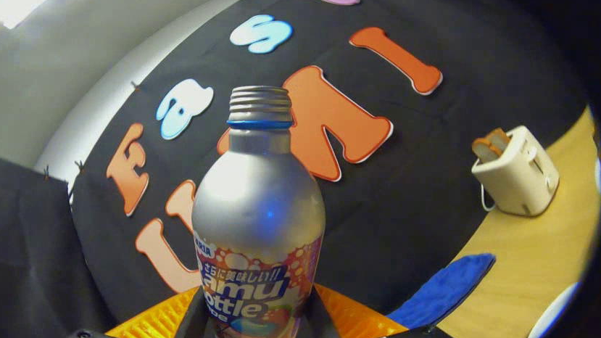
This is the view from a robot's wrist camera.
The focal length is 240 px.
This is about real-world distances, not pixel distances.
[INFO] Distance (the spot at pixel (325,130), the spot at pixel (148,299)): 71.3 cm
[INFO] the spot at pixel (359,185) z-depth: 50.0 cm
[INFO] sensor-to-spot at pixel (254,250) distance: 7.7 cm
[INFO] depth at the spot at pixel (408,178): 51.0 cm
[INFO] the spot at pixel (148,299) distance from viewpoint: 45.8 cm
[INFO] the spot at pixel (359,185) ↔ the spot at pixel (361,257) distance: 17.9 cm
